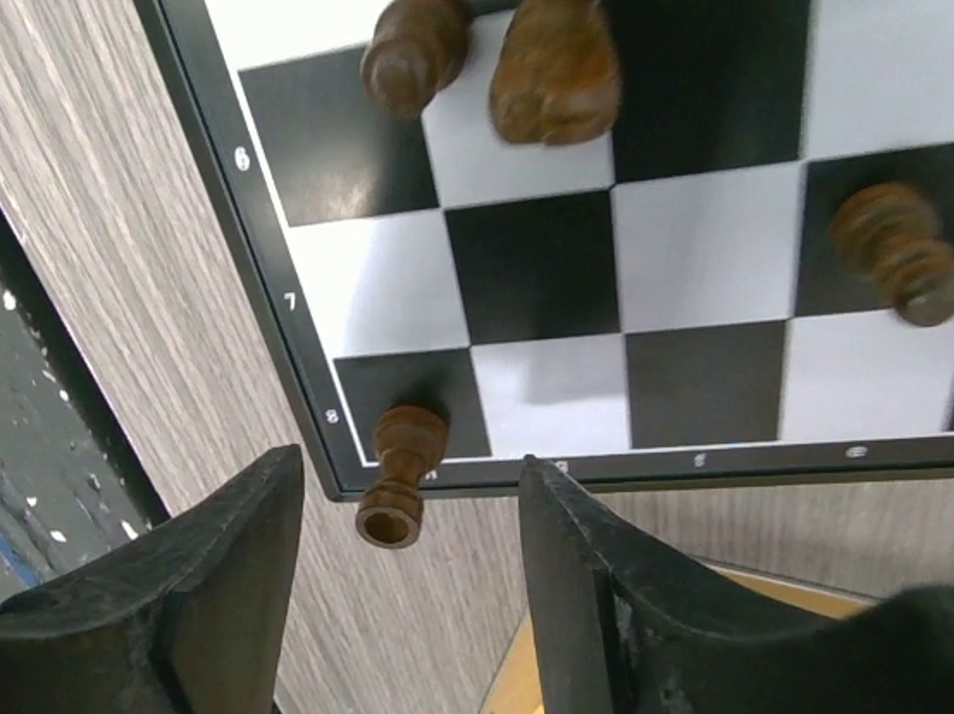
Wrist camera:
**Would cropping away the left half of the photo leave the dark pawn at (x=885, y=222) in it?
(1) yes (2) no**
(1)

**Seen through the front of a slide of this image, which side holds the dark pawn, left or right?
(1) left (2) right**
(2)

